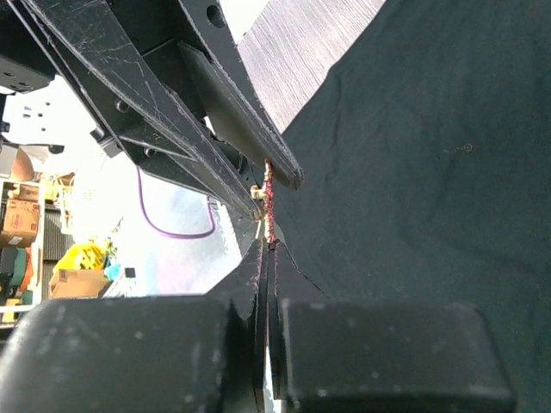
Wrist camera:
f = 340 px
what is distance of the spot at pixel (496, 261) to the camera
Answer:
11.8 in
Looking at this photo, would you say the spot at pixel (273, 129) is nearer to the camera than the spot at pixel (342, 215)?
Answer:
yes
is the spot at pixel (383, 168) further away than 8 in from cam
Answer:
yes
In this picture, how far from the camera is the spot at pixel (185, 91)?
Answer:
6.8 in
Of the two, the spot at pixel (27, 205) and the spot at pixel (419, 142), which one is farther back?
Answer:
the spot at pixel (27, 205)
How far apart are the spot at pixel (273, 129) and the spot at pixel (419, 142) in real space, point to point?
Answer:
10.6 in
